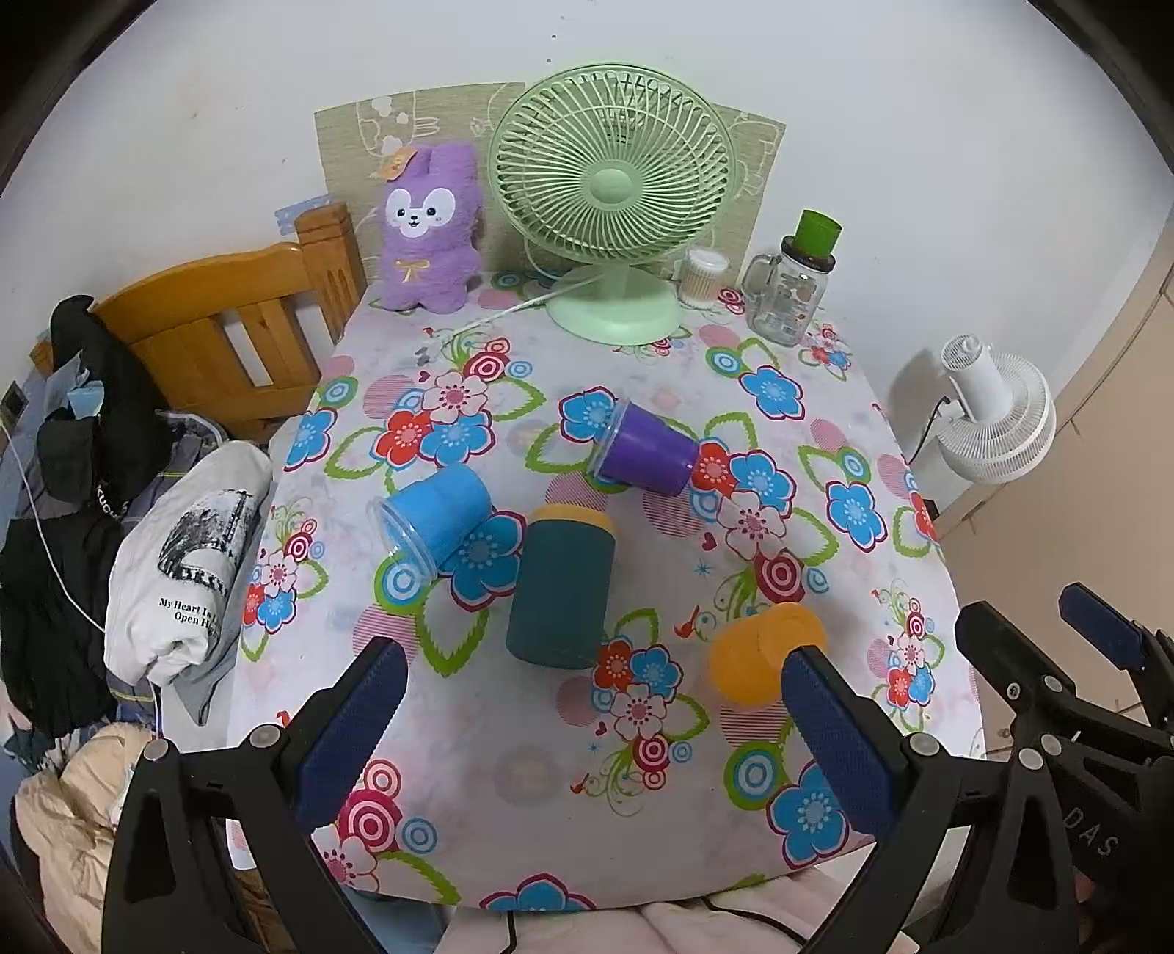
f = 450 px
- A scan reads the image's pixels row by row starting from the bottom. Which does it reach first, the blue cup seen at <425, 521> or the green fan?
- the blue cup
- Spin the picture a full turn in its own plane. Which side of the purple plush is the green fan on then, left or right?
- right
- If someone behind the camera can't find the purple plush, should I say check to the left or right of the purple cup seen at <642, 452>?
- left
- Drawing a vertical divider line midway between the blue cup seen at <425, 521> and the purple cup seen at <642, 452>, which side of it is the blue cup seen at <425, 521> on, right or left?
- left
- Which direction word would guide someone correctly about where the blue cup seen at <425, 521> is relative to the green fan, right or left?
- left
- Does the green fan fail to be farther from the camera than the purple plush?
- yes
